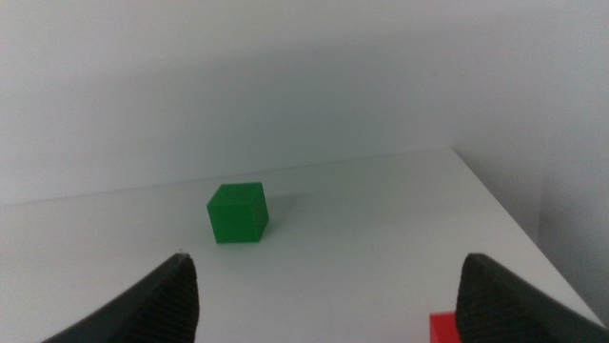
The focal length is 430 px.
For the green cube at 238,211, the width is 7 cm.
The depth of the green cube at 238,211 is 47 cm.
